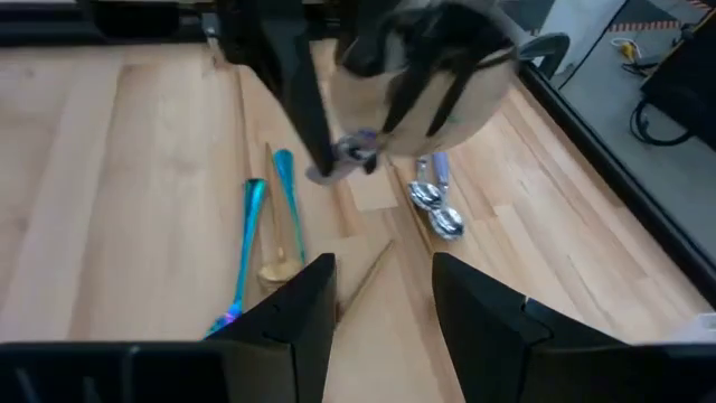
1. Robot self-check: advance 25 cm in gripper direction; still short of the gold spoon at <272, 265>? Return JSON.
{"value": false}
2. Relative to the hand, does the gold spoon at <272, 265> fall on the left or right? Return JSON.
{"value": "left"}
